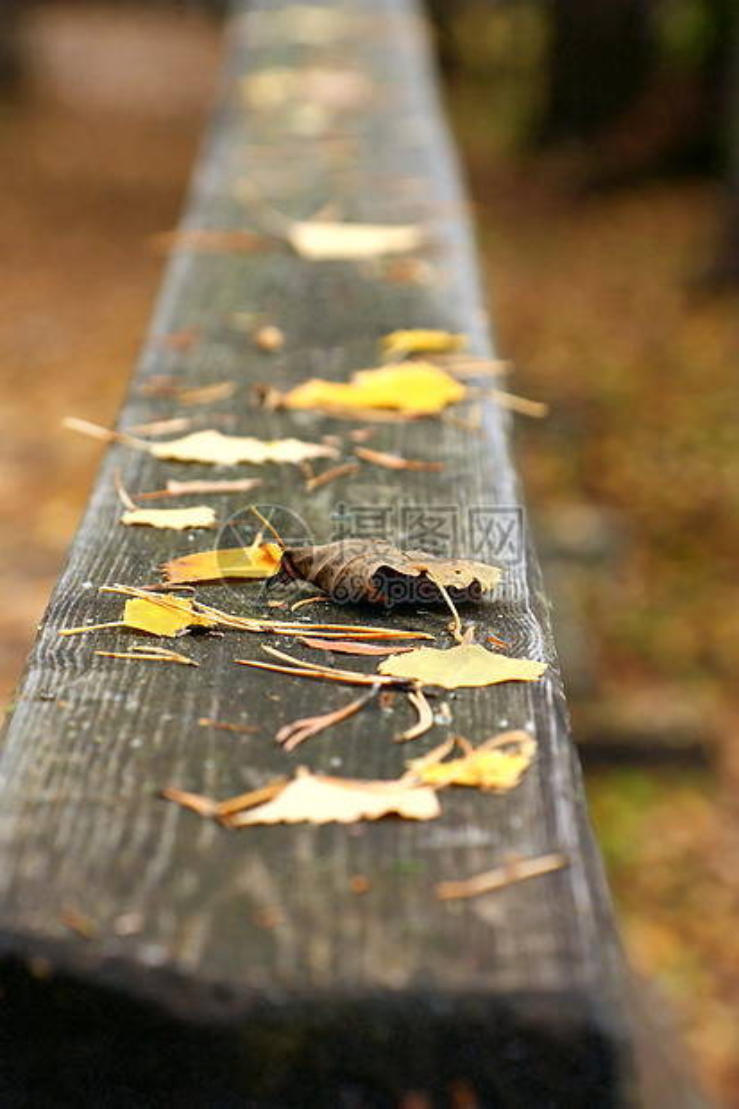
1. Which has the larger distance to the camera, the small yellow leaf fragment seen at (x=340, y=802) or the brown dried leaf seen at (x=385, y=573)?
The brown dried leaf.
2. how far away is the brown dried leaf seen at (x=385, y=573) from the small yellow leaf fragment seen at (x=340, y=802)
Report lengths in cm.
7.8 cm.
